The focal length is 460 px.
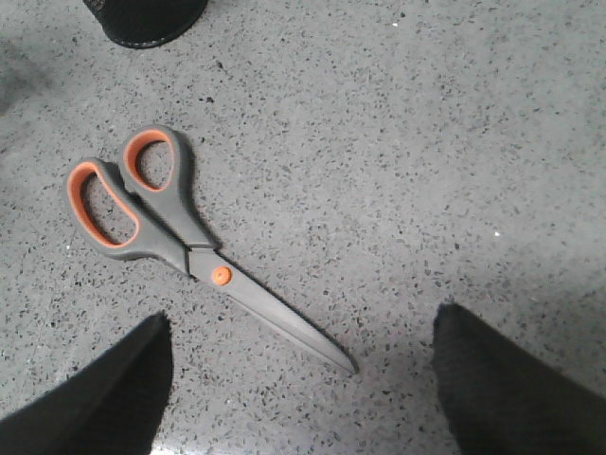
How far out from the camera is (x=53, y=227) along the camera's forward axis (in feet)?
0.92

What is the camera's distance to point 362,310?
22.4 cm

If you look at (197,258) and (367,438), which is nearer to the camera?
(367,438)

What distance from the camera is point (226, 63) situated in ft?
1.00

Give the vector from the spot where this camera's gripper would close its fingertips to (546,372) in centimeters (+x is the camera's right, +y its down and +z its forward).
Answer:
(4.2, -0.5, -3.5)

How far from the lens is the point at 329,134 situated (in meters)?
0.27

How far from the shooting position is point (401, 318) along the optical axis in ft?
0.72

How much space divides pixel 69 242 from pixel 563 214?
0.27 m

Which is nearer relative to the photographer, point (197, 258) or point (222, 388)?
point (222, 388)

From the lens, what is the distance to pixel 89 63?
0.33m

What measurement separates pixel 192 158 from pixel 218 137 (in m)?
0.02

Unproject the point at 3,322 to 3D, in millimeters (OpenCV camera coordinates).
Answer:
(-170, 59, 262)

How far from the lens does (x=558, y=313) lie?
0.21 metres

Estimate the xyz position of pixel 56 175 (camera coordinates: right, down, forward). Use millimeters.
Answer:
(-159, -27, 296)

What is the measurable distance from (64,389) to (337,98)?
0.23 m

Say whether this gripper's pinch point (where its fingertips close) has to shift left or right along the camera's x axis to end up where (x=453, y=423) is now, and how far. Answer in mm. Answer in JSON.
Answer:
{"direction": "right", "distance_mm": 33}

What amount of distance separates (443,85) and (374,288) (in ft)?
0.40

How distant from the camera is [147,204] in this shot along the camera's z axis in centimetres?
26.7

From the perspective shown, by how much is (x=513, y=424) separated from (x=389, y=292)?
0.482 ft

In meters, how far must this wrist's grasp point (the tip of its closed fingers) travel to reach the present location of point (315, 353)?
0.11

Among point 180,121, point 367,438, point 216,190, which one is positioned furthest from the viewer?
point 180,121

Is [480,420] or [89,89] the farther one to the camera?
[89,89]

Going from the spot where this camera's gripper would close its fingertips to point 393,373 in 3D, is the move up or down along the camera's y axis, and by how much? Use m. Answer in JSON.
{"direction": "down", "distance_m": 0.038}

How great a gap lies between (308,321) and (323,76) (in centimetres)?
14.9

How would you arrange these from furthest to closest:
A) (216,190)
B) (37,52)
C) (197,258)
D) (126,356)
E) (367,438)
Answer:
(37,52) → (216,190) → (197,258) → (367,438) → (126,356)

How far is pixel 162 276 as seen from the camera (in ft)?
0.83

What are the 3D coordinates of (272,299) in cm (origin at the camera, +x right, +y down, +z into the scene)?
(-1.7, 4.0, 23.0)
